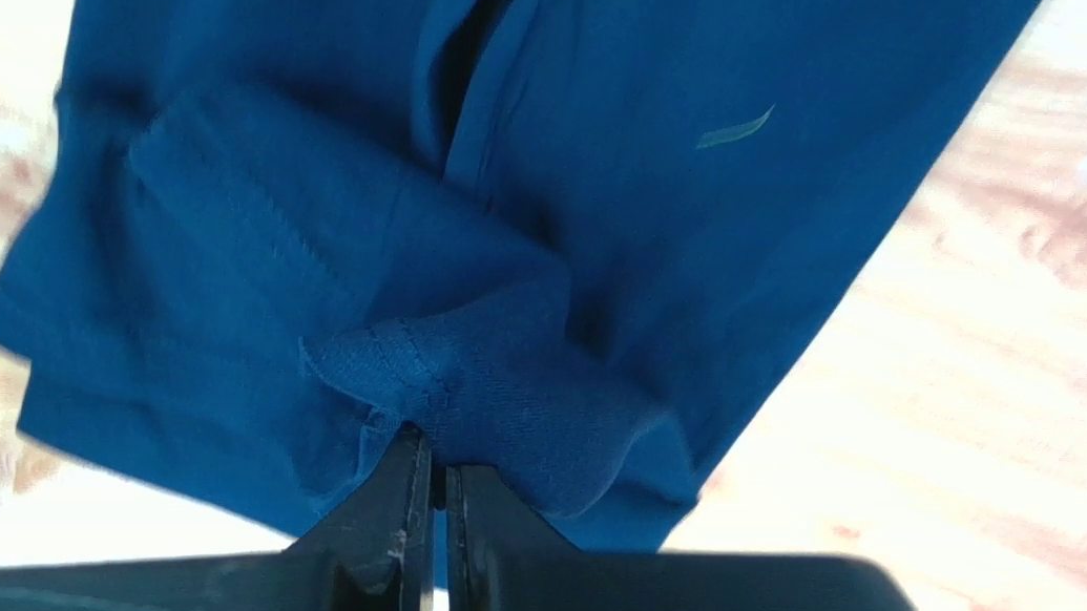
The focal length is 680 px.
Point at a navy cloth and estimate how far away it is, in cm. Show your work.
Position in the image: (493, 212)
Edge pixels: (2, 266), (860, 266)
Apparent size = 860 − 2 = 858 px
Real size ≈ 23.5 cm
Depth = focal length × real size / apparent size = 680 × 23.5 / 858 = 18.6 cm
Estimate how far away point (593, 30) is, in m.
0.161
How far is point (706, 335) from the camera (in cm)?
18.5
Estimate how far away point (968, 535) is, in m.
0.208
